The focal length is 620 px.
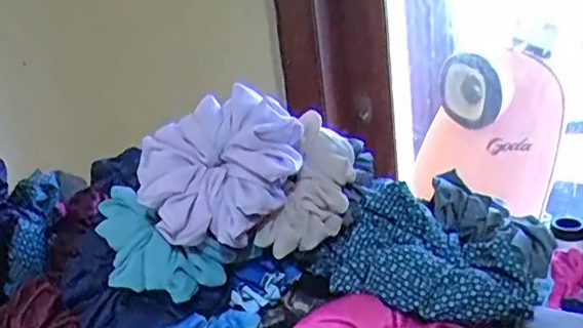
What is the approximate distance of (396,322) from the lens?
410 millimetres

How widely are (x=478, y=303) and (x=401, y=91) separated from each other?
1.979 m

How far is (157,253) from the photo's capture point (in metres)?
0.454

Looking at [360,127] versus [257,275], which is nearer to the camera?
[257,275]

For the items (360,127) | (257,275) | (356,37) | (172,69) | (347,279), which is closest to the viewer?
(347,279)

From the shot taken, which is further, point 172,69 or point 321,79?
point 321,79

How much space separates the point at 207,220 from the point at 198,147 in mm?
58

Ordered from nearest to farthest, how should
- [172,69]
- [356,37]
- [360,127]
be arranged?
[172,69], [356,37], [360,127]

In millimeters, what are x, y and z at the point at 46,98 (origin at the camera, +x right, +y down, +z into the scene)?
(-309, -82, 781)

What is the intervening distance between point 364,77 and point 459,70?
0.467 metres

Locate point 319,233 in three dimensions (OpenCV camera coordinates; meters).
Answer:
(0.021, 0.051, 0.454)

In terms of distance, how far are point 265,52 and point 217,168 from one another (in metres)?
0.401

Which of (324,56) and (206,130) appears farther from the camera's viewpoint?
(324,56)

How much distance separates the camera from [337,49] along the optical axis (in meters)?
0.805

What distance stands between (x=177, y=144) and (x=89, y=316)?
0.484 ft

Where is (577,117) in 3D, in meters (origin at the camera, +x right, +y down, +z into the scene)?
(0.828, -0.135, 1.791)

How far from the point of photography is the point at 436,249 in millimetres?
430

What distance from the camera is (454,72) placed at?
4.067 ft

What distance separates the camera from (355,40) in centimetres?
80.0

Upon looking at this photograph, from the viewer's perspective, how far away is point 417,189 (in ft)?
6.324

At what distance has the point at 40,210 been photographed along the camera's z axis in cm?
61.9

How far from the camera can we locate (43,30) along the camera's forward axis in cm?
74.0

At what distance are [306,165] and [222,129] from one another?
69mm
